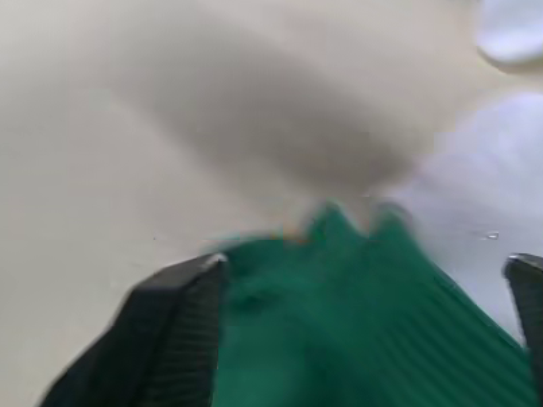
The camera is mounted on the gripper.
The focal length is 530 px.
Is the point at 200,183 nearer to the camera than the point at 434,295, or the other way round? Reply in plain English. Out of the point at 434,295 and the point at 200,183, closest to the camera is the point at 434,295.
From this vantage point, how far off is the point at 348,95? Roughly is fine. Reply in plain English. Looking through the camera, the point at 348,95 is about 23 cm away.
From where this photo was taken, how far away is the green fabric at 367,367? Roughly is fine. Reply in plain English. Relative to the camera, the green fabric at 367,367 sits at a depth of 15 cm.
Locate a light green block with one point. I'd need a view that shows the light green block, and this one doesn't.
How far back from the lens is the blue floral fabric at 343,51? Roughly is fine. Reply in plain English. I can't answer that: there isn't a blue floral fabric in the photo.
